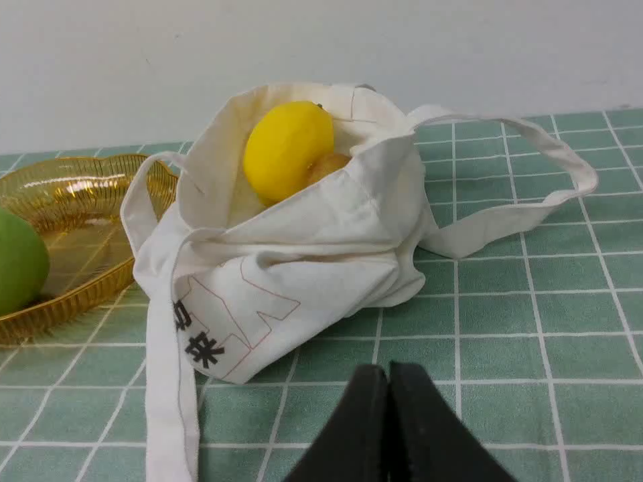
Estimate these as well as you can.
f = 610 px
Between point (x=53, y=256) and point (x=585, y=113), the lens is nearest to point (x=53, y=256).
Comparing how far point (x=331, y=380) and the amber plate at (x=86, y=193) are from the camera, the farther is the amber plate at (x=86, y=193).
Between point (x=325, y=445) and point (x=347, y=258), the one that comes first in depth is point (x=325, y=445).
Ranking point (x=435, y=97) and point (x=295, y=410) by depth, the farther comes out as point (x=435, y=97).
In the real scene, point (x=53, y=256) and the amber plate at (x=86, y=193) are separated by 2.6 inches, point to point.
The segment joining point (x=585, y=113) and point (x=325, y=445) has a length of 20.6 inches.
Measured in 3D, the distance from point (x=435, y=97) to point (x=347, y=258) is 11.4 inches.
